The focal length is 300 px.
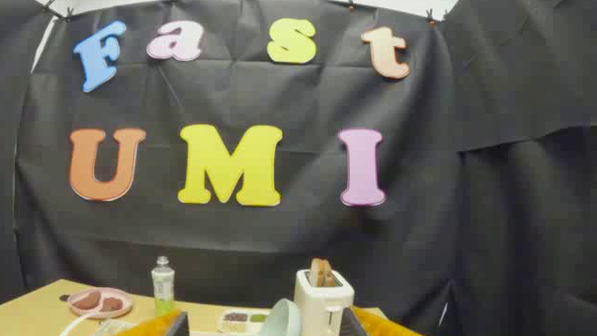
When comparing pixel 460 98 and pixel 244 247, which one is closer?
pixel 244 247

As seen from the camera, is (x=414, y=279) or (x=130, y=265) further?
(x=414, y=279)

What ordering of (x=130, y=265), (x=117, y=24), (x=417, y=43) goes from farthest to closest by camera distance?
1. (x=417, y=43)
2. (x=117, y=24)
3. (x=130, y=265)

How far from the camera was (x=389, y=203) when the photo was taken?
1065 millimetres

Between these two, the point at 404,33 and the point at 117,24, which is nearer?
the point at 117,24

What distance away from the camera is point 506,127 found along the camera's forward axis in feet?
2.664

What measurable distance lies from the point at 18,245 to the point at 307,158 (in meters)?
1.248

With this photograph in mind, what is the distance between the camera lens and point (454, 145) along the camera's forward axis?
1.115m

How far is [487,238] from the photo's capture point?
849 millimetres

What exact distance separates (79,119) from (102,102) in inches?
4.83

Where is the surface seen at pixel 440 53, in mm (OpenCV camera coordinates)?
(661, -613, 1187)

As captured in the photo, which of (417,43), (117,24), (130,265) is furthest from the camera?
(417,43)

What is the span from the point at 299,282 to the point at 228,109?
0.695 meters

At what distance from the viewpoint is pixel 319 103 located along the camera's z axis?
1090 mm

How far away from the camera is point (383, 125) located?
109.5cm

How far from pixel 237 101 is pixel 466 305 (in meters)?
1.176

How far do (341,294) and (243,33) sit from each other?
1097 mm

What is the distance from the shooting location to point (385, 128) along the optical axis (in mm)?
1093

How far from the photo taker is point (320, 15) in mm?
1159

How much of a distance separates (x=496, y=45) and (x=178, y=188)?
4.190ft

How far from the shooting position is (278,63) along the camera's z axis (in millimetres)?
1088

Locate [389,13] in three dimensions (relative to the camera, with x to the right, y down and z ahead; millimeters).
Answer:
(447, -852, 1215)

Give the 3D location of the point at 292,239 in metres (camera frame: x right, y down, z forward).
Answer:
(-0.018, 0.275, 0.990)
